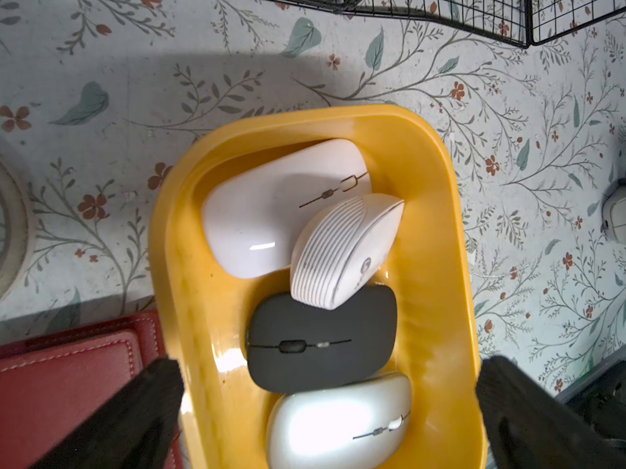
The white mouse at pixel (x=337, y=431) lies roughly 13.5 centimetres from the fingertips.
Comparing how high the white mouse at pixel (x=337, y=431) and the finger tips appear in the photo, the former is lower.
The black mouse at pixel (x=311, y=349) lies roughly 10.1 centimetres from the fingertips.
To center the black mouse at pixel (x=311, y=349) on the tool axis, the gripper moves 0.8 centimetres left and 7.5 centimetres down.
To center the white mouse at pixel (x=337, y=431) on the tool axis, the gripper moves 0.8 centimetres right and 12.5 centimetres down.
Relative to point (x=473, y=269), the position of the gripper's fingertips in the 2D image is lower.
